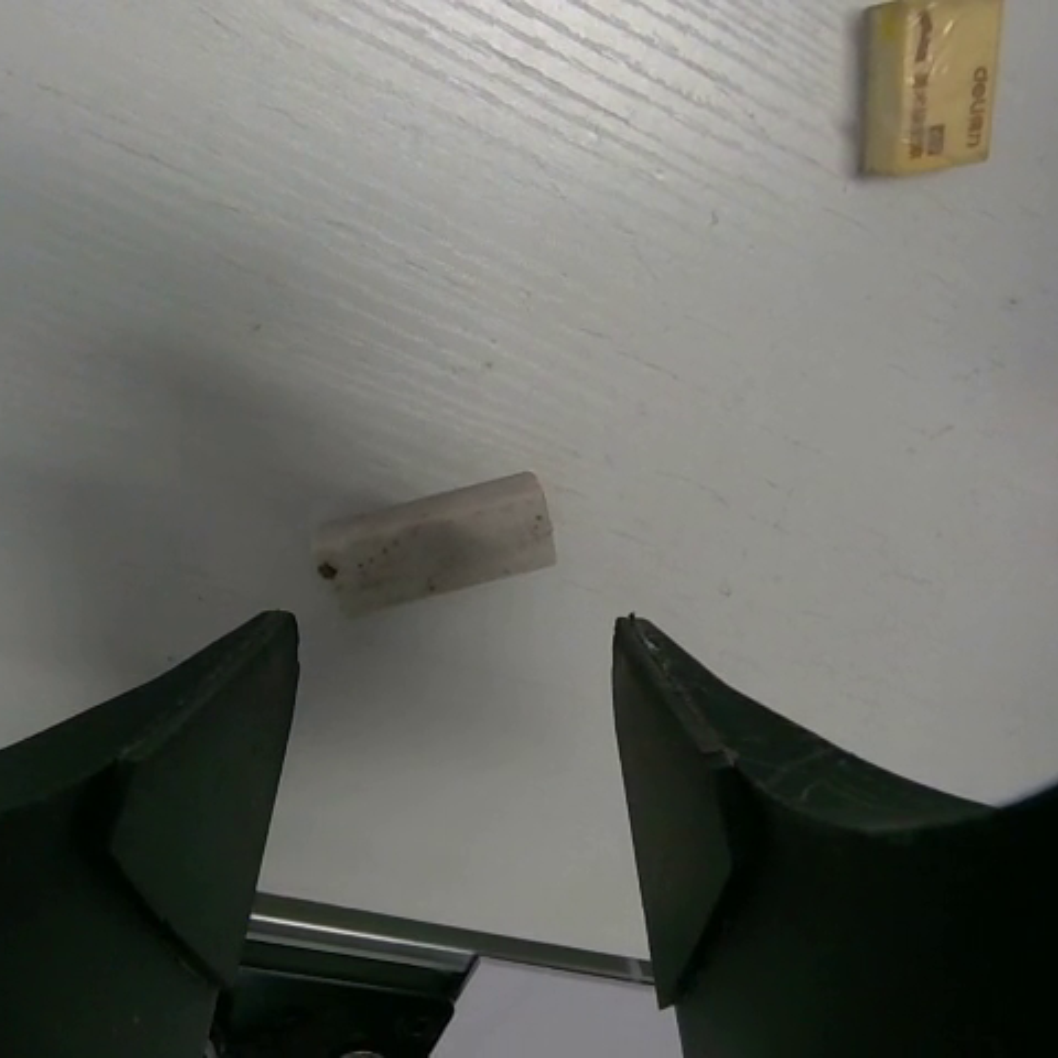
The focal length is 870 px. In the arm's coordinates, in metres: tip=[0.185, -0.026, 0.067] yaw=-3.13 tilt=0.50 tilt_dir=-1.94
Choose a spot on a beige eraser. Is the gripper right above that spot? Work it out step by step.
Beige eraser: pixel (931, 67)
Where the gripper would land: (413, 518)
Offset right in the picture ~ 0.104 m
Offset up in the picture ~ 0.092 m
Picture right, in the arm's axes = (cos(yaw), sin(yaw)) = (cos(-3.13), sin(-3.13)) = (-1.000, -0.012)
Picture up, in the arm's axes = (-sin(yaw), cos(yaw)) = (0.012, -1.000)
Move = offset right * picture right + offset up * picture up = 0.104 * (-1.000, -0.012) + 0.092 * (0.012, -1.000) = (-0.103, -0.093) m
Goal = tip + move = (0.185, -0.026) + (-0.103, -0.093) = (0.082, -0.119) m
Distance to move = sqrt((-0.103)**2 + (-0.093)**2) = 0.139 m
Lined up (within 0.02 m)? 0.139 >= 0.02, so no
